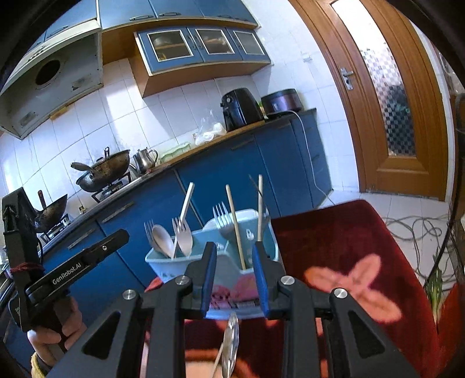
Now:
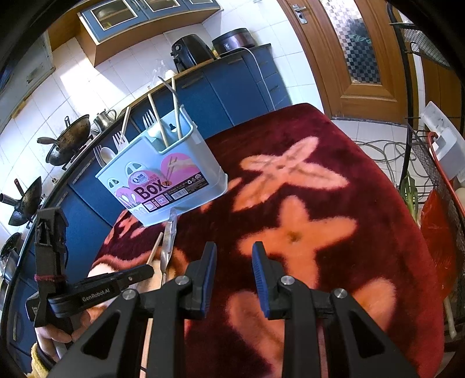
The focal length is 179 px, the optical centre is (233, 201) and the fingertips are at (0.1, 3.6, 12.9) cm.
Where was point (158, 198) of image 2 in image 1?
[221, 303]
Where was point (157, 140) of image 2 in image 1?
[230, 246]
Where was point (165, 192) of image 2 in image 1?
[230, 300]
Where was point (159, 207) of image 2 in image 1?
[218, 308]
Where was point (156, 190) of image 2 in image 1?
[221, 298]
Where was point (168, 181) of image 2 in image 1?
[238, 295]
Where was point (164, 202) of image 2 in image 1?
[225, 306]
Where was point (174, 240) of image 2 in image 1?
[237, 349]
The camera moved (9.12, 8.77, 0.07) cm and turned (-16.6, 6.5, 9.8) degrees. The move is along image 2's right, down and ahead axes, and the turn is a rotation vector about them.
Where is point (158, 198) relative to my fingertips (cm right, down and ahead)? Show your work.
In image 1: (221, 303)
Lens distortion: too large to triangulate
Depth by eye ≈ 26.5 cm
Right of the camera ≈ -11.7 cm
Down from the camera ≈ -0.6 cm
Offset = (right, down, depth) - fingertips = (-11.7, -0.6, 26.5) - (0.1, 3.6, 12.9) = (-11.8, -4.2, 13.6) cm
Would the fingertips close on that exact spot? no
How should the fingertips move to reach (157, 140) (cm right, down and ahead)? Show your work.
In image 1: (230, 246)
Lens distortion: too large to triangulate
Depth by eye ≈ 25.5 cm
Right of the camera ≈ -12.2 cm
Down from the camera ≈ -9.7 cm
Offset = (right, down, depth) - fingertips = (-12.2, -9.7, 25.5) - (0.1, 3.6, 12.9) = (-12.3, -13.3, 12.6) cm
Would the fingertips close on that exact spot? no
